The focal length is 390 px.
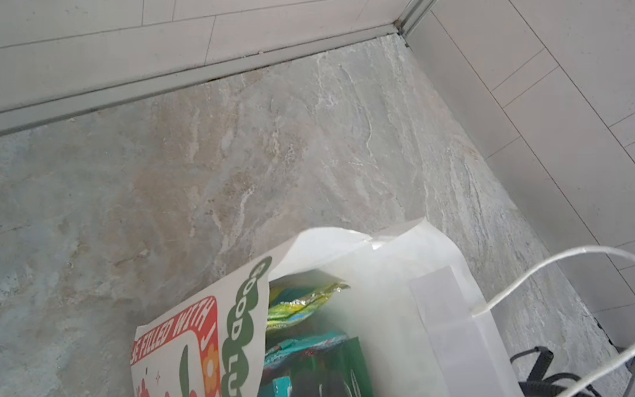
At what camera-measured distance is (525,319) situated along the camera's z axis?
25.28 inches

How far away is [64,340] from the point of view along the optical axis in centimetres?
36.9

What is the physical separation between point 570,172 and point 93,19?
31.03 inches

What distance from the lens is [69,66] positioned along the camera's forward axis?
425mm

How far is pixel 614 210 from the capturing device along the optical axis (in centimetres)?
69.4

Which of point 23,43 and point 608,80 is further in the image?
point 608,80

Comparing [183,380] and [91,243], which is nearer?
[183,380]

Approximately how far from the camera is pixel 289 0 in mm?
545

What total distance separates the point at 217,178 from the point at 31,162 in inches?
7.53

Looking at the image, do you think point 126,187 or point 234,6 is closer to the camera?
point 126,187

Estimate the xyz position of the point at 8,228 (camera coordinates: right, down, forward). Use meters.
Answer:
(-0.295, 0.025, 0.379)

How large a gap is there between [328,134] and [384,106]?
14.4 cm

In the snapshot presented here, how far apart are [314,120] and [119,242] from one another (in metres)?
0.313

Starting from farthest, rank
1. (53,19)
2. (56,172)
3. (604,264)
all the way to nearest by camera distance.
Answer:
(604,264) → (56,172) → (53,19)

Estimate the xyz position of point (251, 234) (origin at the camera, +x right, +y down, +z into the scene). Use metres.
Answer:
(-0.081, 0.040, 0.486)

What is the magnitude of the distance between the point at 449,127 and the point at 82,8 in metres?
0.615

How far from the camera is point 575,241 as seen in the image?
76.6cm

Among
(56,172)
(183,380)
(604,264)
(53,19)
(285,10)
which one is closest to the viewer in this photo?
(183,380)

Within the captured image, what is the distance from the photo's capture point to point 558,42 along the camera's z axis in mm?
659

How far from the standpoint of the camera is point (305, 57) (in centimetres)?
64.5

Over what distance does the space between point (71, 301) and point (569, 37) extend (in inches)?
31.07

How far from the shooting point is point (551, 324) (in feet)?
2.176

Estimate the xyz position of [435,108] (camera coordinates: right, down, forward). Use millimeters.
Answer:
(228, -164, 747)
